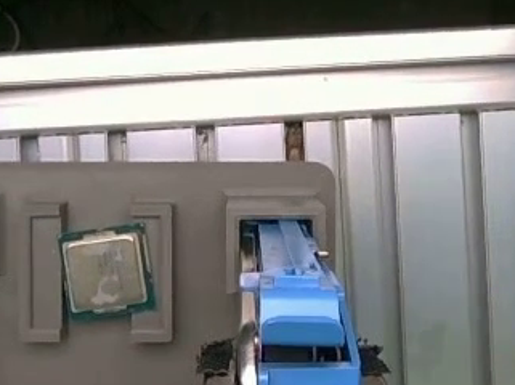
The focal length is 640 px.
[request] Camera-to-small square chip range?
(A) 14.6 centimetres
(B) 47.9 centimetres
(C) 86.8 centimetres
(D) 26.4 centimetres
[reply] D
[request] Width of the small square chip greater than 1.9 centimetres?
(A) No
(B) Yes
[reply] B
